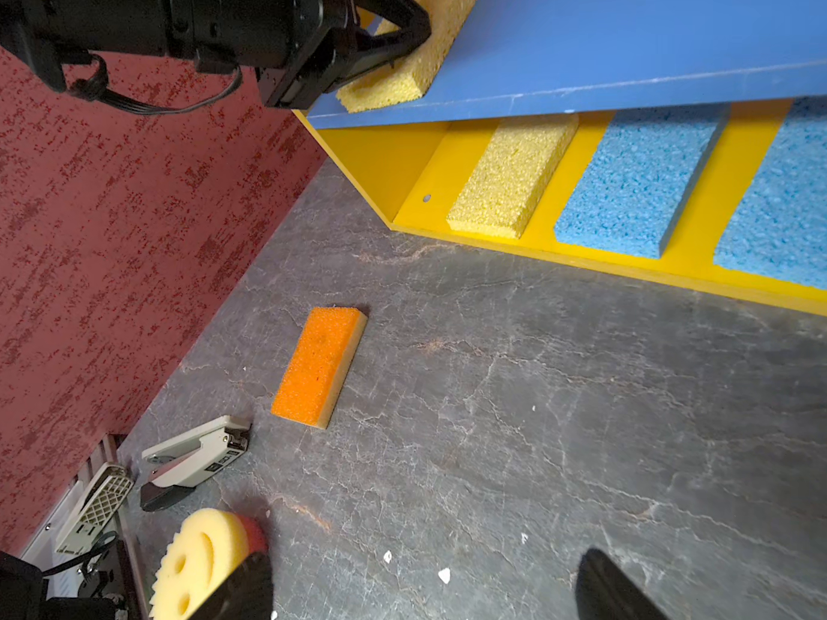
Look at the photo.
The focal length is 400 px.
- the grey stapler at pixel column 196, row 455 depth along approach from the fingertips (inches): 10.8
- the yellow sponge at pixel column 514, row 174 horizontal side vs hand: right
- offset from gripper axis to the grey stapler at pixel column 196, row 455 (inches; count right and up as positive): -9.4, -7.9
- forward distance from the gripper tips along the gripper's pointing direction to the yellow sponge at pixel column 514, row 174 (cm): 32.3
